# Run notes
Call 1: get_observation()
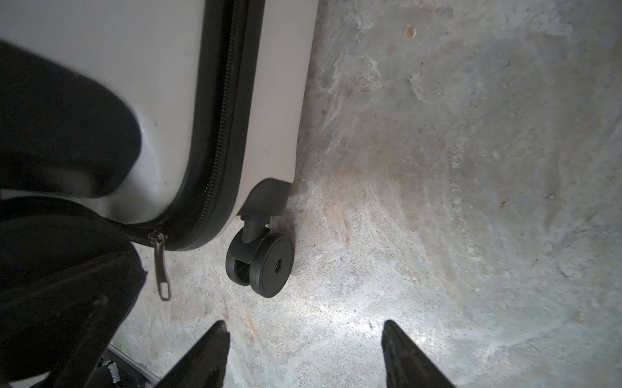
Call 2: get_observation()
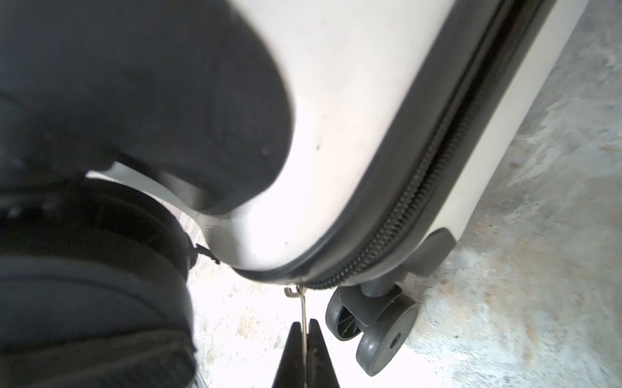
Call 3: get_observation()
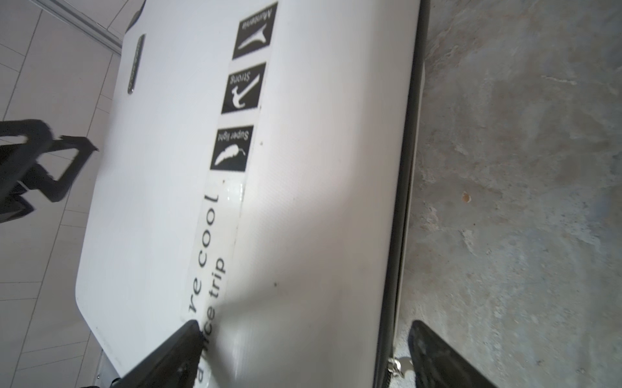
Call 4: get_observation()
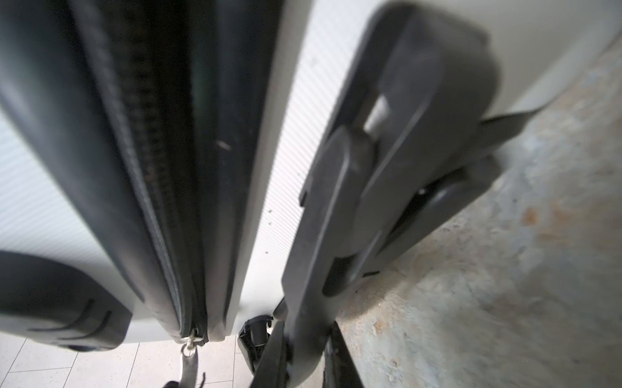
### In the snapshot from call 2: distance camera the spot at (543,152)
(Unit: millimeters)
150

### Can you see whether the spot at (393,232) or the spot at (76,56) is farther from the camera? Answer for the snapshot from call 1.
spot at (393,232)

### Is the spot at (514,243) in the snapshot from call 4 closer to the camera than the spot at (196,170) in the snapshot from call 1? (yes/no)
yes

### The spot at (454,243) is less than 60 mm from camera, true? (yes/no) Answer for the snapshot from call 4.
no

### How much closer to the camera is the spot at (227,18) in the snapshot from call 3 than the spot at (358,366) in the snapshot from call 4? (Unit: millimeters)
30

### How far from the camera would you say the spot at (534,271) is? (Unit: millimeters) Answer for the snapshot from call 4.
68

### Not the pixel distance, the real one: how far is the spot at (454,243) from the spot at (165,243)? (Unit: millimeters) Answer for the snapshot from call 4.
109

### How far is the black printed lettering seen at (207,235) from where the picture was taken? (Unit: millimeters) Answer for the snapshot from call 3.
102

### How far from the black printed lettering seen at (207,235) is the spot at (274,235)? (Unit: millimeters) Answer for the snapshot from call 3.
38

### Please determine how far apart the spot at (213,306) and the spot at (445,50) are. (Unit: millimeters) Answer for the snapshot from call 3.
359

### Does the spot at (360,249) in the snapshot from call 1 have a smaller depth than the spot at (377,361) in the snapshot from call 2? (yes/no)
no

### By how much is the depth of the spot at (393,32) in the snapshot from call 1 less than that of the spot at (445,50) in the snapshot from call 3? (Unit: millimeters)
89

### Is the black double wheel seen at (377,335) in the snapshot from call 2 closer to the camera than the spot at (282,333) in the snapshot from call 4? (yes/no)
no

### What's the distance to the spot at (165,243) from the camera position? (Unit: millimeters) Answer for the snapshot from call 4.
64

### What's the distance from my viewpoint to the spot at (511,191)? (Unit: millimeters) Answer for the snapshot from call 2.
156

